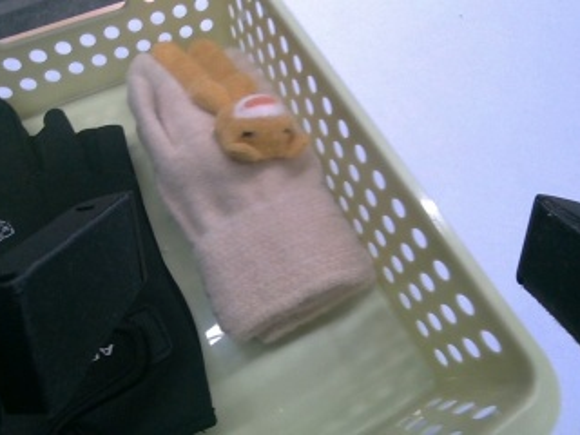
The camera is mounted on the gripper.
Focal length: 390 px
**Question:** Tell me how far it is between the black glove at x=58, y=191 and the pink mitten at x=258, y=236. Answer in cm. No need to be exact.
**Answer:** The pink mitten at x=258, y=236 lies at a distance from the black glove at x=58, y=191 of about 11 cm.

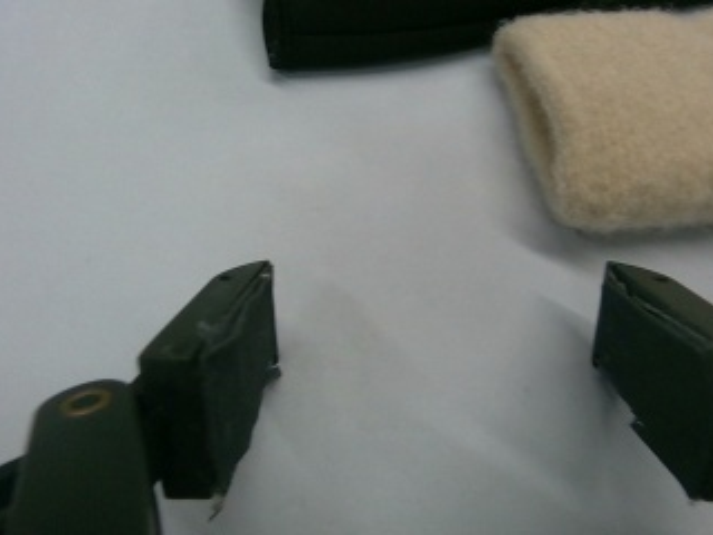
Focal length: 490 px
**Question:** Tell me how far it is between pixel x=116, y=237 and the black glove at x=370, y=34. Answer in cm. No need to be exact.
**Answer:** The black glove at x=370, y=34 lies at a distance from pixel x=116, y=237 of about 9 cm.

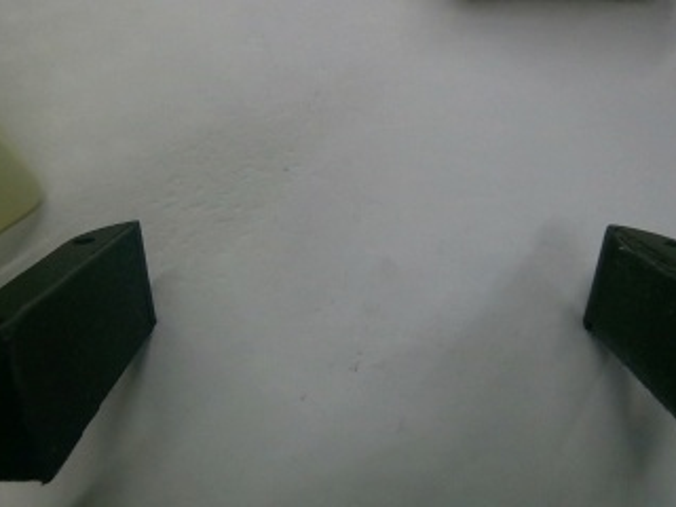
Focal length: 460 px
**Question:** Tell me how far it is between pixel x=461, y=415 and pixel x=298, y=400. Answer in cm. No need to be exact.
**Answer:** Pixel x=298, y=400 lies at a distance from pixel x=461, y=415 of about 3 cm.

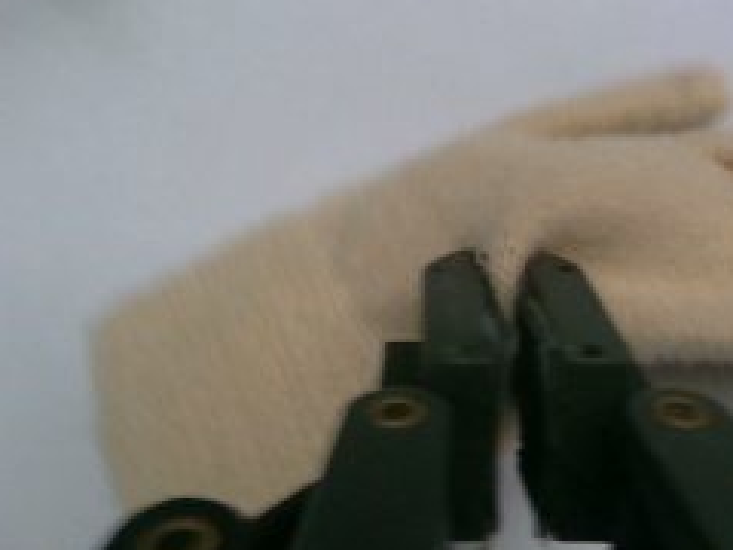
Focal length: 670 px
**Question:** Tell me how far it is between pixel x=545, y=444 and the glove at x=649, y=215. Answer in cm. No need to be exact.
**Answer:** The glove at x=649, y=215 lies at a distance from pixel x=545, y=444 of about 6 cm.

